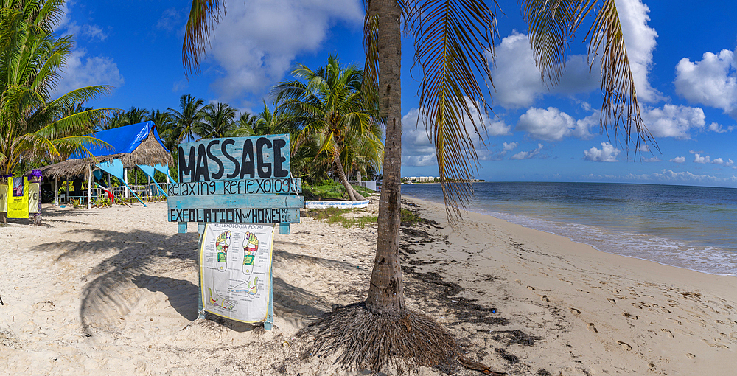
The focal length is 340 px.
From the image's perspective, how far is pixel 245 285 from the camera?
366 centimetres

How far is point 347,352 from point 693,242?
42.1 ft

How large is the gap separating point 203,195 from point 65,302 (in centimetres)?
220

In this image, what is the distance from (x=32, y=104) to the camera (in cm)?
883

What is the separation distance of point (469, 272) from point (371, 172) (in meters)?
36.7

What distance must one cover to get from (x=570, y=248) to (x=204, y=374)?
977 cm

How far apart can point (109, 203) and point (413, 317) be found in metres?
19.3

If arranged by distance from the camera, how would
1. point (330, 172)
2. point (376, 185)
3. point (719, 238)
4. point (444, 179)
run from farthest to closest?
1. point (376, 185)
2. point (330, 172)
3. point (719, 238)
4. point (444, 179)

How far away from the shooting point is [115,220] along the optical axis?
11.5m

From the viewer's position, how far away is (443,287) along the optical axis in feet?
18.0

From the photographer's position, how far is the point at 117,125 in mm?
29984

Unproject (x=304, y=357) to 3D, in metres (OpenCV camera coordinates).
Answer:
(-0.62, 1.65, 3.30)

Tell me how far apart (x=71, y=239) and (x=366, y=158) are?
15528 mm

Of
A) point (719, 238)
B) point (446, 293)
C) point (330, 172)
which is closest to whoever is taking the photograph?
point (446, 293)

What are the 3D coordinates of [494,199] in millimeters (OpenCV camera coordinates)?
(14161, 1287, 38406)

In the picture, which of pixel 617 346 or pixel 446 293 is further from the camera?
pixel 446 293

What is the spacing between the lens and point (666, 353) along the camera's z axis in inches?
140

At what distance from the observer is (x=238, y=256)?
372 centimetres

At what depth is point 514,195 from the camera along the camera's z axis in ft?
173

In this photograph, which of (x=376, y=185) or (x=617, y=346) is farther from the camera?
(x=376, y=185)

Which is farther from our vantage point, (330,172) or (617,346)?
(330,172)

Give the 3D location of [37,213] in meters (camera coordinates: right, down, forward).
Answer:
(-9.00, 0.69, 9.28)

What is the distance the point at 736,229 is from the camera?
13727 mm
